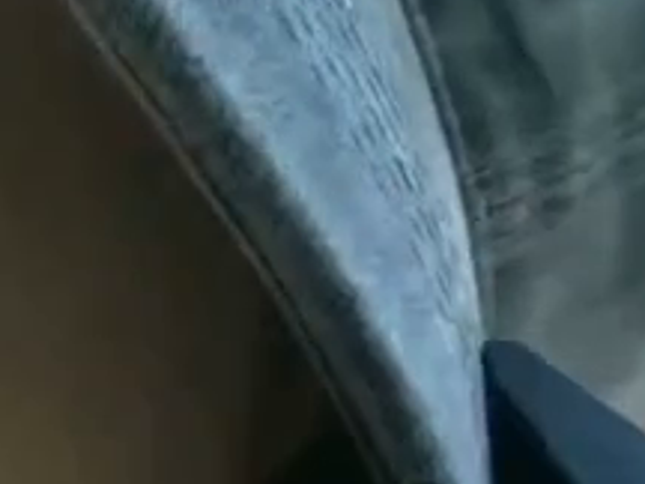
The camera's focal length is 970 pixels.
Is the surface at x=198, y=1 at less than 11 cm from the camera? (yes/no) Yes.
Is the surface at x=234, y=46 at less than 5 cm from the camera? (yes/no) No.
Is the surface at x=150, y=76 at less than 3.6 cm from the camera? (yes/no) No.
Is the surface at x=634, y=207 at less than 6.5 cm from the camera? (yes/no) No.
